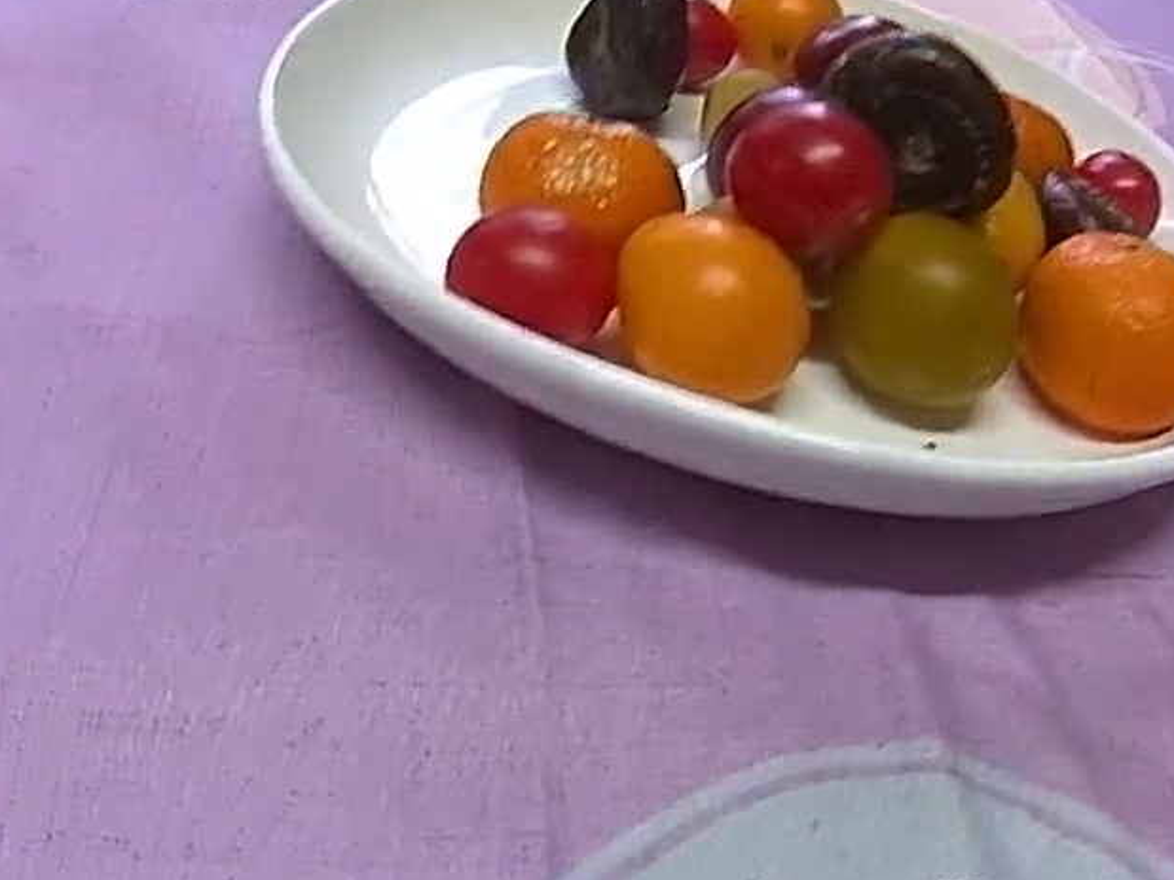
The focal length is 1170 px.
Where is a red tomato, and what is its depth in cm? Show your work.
Location: (533, 268)
Edge pixels: (463, 234), (615, 303)
Span in the image = √((615 − 463)² + (303 − 234)²) = 167 px
Real span ≈ 3.1 cm
Distance from the camera = focal length × real span / span in the image = 1170 × 3.1 / 167 = 21.7 cm
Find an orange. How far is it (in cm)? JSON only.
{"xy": [1112, 311], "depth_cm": 20.6}
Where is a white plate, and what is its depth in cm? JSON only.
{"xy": [395, 88], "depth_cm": 28.9}
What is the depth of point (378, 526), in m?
0.207
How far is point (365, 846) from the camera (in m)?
0.168
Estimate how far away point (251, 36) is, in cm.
32.7
